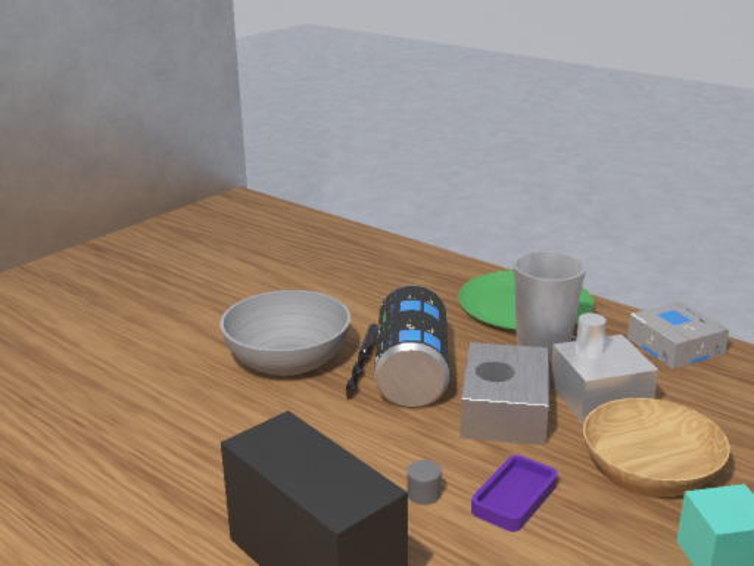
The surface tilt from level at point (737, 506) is 0°.
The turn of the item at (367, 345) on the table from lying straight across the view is 80°.
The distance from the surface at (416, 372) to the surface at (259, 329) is 0.20 m.
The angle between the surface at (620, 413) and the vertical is 27°.
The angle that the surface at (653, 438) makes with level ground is 0°.
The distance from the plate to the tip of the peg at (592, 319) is 0.03 m.
